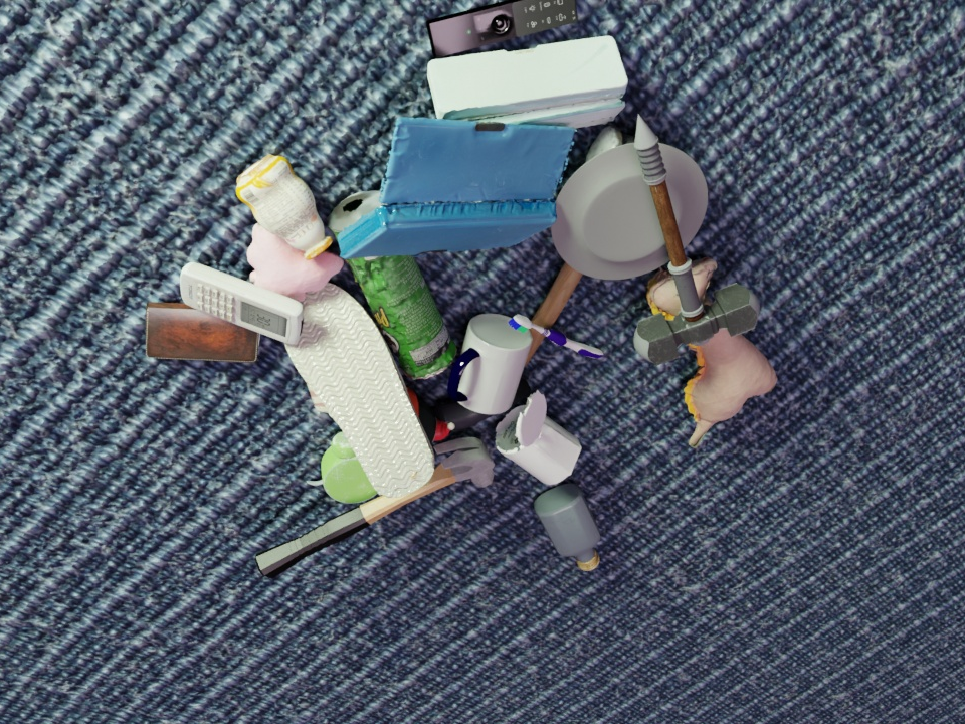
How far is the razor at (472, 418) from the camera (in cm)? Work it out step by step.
Opposite edges: (435, 417), (531, 391)
Actual size parallel to the image plane ≈ 12.8 cm
Size in pixels = √((531 - 435)² + (417 - 391)²) = 99 px
Focal length ≈ 920 px
Depth = focal length × actual size / size in pixels = 920 × 12.8 / 99 = 118.9 cm
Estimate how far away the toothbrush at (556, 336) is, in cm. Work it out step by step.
Opposite edges: (510, 319), (604, 355)
Actual size parallel to the image plane ≈ 12.3 cm
Size in pixels = √((604 - 510)² + (355 - 319)²) = 101 px
Depth = focal length × actual size / size in pixels = 920 × 12.3 / 101 = 112.0 cm
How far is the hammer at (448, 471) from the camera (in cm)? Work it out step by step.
Opposite edges: (255, 558), (492, 460)
Actual size parallel to the image plane ≈ 33.2 cm
Size in pixels = √((492 - 255)² + (558 - 460)²) = 256 px
Depth = focal length × actual size / size in pixels = 920 × 33.2 / 256 = 119.3 cm
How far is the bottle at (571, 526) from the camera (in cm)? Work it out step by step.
Opposite edges: (551, 488), (591, 568)
Actual size parallel to the image plane ≈ 13.3 cm
Size in pixels = √((591 - 551)² + (568 - 488)²) = 89 px
Depth = focal length × actual size / size in pixels = 920 × 13.3 / 89 = 137.5 cm
